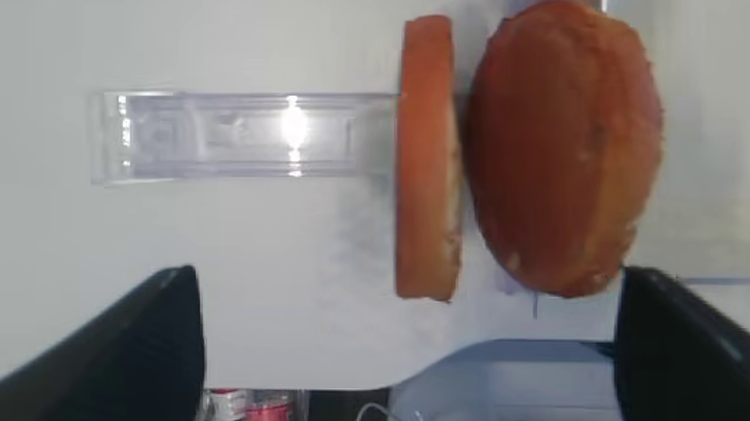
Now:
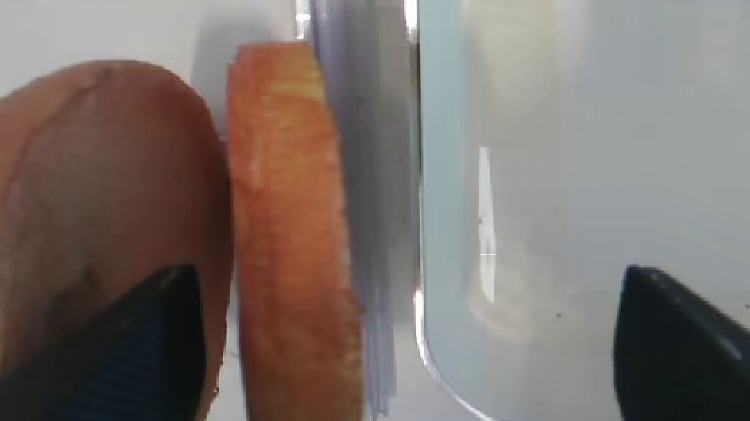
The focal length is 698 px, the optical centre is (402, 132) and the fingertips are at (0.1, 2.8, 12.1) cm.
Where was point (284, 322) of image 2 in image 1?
[631, 111]
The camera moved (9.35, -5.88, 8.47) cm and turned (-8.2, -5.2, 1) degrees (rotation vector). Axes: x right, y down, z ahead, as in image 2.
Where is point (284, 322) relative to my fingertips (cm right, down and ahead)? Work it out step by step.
Match in image 1: (631, 111)
Lens distortion: small
With the camera's turn undone = (631, 111) rotated by (8.2, 5.2, -1) degrees = (707, 2)
Shift in x = 707 - 284 = 423 px
Pixels from centre = 707 - 402 = 305 px
Depth = (focal length * move right - pixels from centre * move ahead) / shift = (698 * 9.35 - 305 * 8.47) / 423 = (6526.3 - 2583.35) / 423 = 3942.95 / 423 = 9.3 cm
Right of the camera = (x - centre x) * depth / focal length = (284 - 402) * 9.3 / 698 = -1.6 cm
Down from the camera = (y - centre y) * depth / focal length = (322 - 132) * 9.3 / 698 = 2.5 cm
Offset = (right, down, depth) - fingertips = (-1.6, 2.5, 9.3) - (0.1, 2.8, 12.1) = (-1.7, -0.3, -2.8) cm
Between the fingers? maybe
